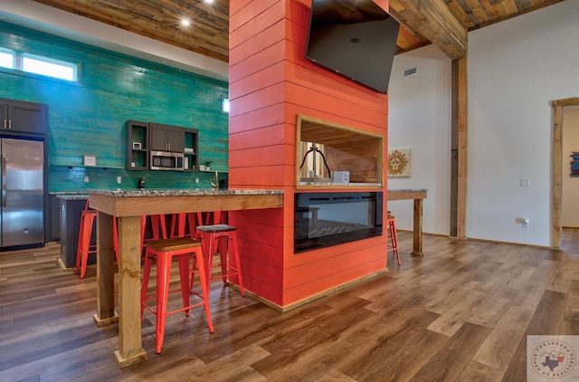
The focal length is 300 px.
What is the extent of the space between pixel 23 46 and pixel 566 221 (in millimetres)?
12001

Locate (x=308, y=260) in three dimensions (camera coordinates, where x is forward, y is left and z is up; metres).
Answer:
(2.61, -0.17, -0.61)

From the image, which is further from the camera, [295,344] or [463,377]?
[295,344]

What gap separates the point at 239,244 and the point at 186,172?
14.6 ft

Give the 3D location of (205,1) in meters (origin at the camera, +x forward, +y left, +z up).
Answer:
(4.43, 1.25, 2.83)

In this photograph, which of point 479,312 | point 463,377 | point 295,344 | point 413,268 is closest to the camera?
point 463,377

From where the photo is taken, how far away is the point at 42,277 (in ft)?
10.4

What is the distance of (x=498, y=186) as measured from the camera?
5262 mm

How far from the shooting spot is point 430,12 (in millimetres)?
4383

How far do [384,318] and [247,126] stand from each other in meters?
1.98

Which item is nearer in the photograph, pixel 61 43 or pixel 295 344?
pixel 295 344

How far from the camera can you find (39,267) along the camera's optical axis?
11.6ft

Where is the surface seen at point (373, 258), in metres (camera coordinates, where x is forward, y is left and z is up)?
(3.33, -0.94, -0.76)

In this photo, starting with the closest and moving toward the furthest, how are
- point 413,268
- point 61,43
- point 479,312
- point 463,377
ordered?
point 463,377, point 479,312, point 413,268, point 61,43

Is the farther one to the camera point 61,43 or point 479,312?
point 61,43

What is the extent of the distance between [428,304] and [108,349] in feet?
7.94

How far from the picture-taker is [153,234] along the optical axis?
395 centimetres

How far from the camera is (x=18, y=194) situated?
4531mm

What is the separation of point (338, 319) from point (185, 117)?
593cm

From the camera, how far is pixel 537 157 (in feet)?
16.0

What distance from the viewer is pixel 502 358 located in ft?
5.74

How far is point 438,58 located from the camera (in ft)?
19.4

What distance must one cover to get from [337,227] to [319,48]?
5.33 feet
